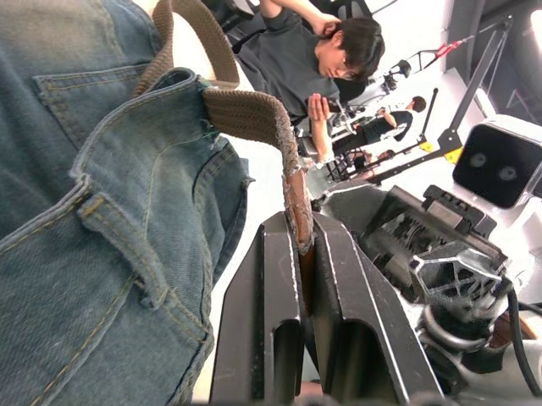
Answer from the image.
How far is the spot at pixel (91, 391) from where the picture was taken? A rough figure will do. 5 inches.
the depth at the spot at pixel (80, 73)? A rough figure will do. 8 inches.
Report the point-to-point distance between the spot at pixel (47, 161) and the spot at pixel (190, 157). A rough figure will do. 3 inches.
i need the depth for the spot at pixel (47, 161)
A rough figure will do. 6 inches.
